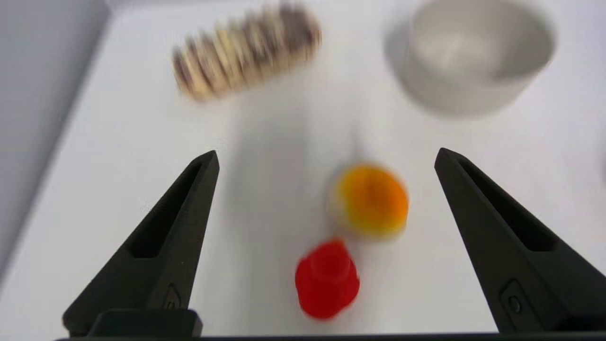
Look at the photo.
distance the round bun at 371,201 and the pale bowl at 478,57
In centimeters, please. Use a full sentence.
Measured point to point, the round bun at 371,201 and the pale bowl at 478,57 are 20.7 cm apart.
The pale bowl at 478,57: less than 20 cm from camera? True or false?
false
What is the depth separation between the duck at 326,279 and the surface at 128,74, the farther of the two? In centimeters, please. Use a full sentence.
Taking the duck at 326,279 as the reference, the surface at 128,74 is farther away by 15.1 cm.
